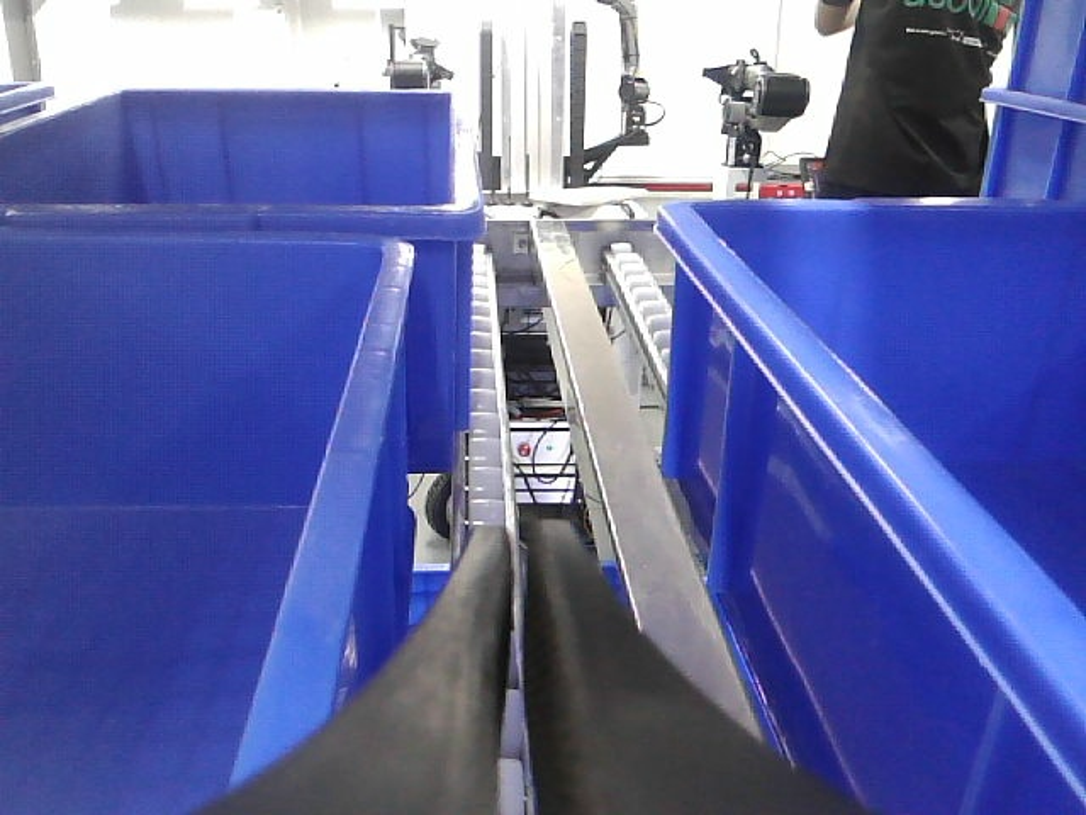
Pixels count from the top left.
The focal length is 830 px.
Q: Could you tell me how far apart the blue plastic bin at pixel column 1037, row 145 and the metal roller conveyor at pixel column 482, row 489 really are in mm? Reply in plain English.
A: Looks like 760 mm.
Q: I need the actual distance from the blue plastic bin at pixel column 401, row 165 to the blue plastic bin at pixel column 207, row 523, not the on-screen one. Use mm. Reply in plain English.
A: roughly 518 mm
